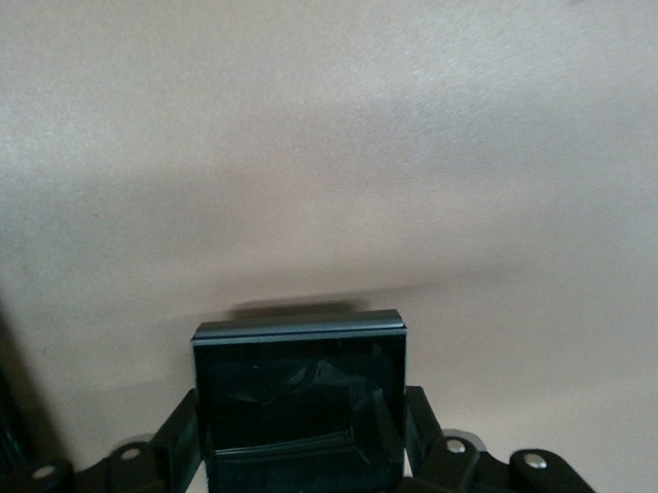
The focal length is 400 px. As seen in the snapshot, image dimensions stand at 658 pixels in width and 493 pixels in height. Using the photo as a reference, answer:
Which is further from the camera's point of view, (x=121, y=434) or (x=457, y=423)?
(x=457, y=423)

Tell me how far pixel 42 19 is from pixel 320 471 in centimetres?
17.2

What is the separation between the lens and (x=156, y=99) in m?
0.132

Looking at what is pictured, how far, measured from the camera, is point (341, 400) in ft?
0.450

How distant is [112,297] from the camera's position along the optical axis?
0.146m

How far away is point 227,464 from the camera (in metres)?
0.136

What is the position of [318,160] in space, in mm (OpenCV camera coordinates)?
(-5, -33, 147)

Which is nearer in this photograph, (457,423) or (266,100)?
(266,100)

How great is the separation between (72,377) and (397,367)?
12.2cm

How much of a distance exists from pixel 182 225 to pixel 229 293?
3.1 cm

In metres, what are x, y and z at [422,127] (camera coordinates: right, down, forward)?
(0.034, -0.047, 0.151)

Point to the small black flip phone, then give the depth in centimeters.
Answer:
(300, 406), 13.6 centimeters

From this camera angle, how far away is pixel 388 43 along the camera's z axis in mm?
141

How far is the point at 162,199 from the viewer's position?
5.52 inches

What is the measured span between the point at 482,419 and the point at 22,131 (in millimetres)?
220

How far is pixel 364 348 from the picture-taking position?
0.443 feet

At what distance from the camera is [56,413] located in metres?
0.153
